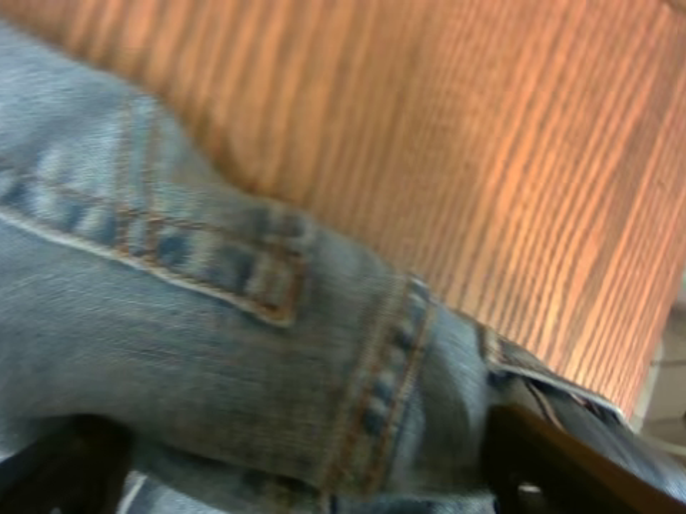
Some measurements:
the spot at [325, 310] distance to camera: 0.10 m
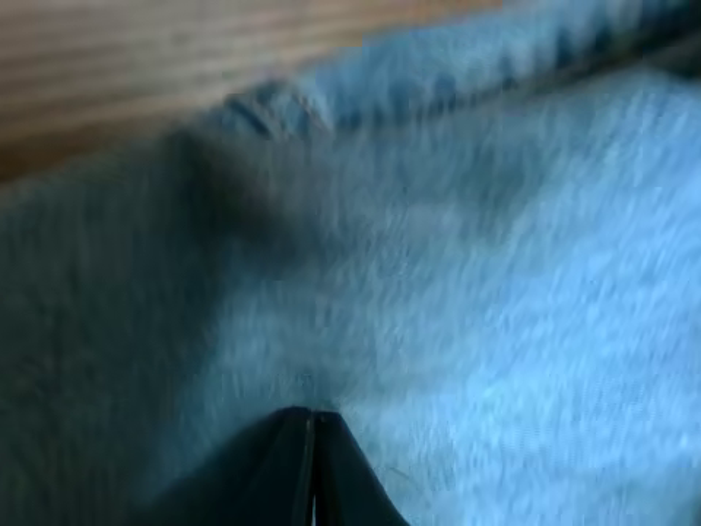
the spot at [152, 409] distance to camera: 0.10 m
